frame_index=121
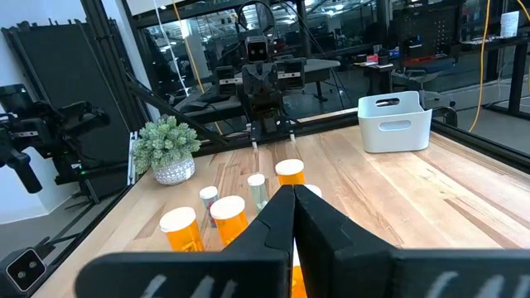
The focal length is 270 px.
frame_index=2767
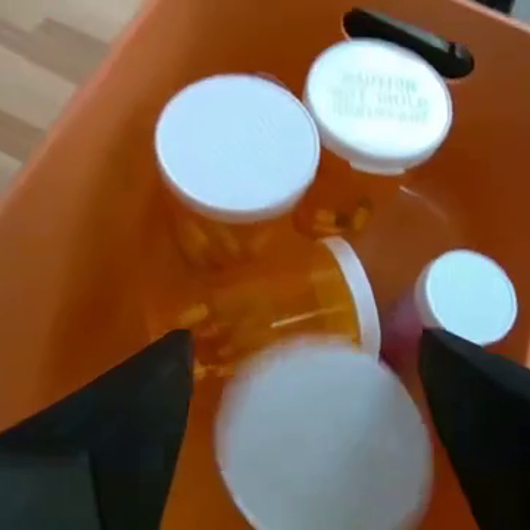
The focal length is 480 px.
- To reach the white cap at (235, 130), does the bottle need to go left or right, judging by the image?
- Left
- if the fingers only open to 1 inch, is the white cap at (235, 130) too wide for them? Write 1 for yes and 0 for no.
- 1
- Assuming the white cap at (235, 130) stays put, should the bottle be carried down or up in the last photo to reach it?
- Up
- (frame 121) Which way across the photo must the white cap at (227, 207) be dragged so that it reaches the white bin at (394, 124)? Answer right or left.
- Right
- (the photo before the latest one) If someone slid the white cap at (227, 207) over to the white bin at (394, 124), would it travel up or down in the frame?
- Up
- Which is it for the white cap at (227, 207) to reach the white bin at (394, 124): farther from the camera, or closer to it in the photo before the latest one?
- Farther
